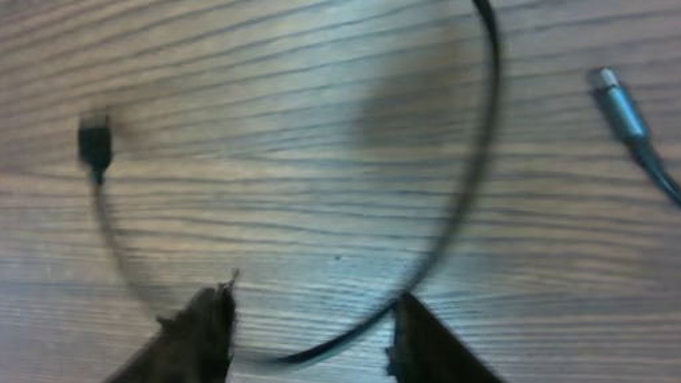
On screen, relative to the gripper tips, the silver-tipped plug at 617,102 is higher.
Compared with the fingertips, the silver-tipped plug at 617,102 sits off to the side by 11.2 cm to the right.
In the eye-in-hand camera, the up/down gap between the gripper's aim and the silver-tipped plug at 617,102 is 2.1 cm up.
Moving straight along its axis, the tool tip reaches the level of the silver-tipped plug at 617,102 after 8.4 cm.
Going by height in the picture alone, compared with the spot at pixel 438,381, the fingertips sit higher.
